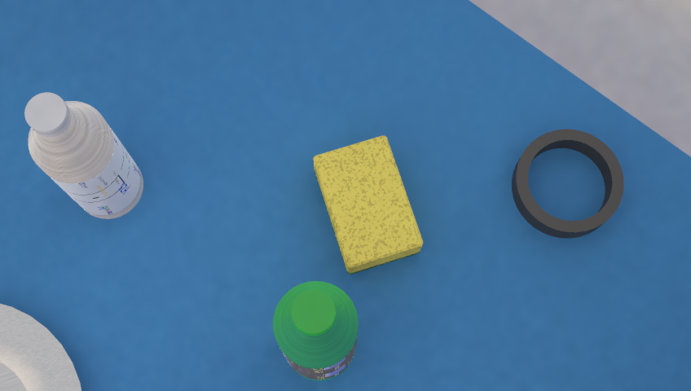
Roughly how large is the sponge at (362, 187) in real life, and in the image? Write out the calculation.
Real span ≈ 11.0 cm
Edges: (349, 145), (386, 262)
Apparent span = √((386 − 349)² + (262 − 145)²) = 123 px
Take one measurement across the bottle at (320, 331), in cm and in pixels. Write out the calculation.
Real span ≈ 6.1 cm
Edges: (274, 331), (357, 331)
Apparent span = 357 − 274 = 83 px
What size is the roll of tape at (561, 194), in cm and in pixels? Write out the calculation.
Real span ≈ 10.0 cm
Edges: (539, 231), (595, 138)
Apparent span = √((595 − 539)² + (231 − 138)²) = 109 px
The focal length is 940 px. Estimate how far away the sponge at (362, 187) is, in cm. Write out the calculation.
Distance = focal length × real span ÷ apparent span = 940 × 11.0 ÷ 123 = 84.1 cm
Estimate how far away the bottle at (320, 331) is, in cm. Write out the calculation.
Distance = focal length × real span ÷ apparent span = 940 × 6.1 ÷ 83 = 69.1 cm
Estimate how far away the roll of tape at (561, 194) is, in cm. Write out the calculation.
Distance = focal length × real span ÷ apparent span = 940 × 10.0 ÷ 109 = 86.2 cm
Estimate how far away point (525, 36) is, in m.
1.227
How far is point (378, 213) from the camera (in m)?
0.826
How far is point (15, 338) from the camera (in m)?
0.820
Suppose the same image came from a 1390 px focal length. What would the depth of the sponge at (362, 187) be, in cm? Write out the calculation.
Distance = focal length × real span ÷ apparent span = 1390 × 11.0 ÷ 123 = 124.3 cm
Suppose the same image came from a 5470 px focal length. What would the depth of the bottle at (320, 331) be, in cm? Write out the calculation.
Distance = focal length × real span ÷ apparent span = 5470 × 6.1 ÷ 83 = 402.0 cm
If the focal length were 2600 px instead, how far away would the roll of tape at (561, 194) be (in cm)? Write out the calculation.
Distance = focal length × real span ÷ apparent span = 2600 × 10.0 ÷ 109 = 238.5 cm
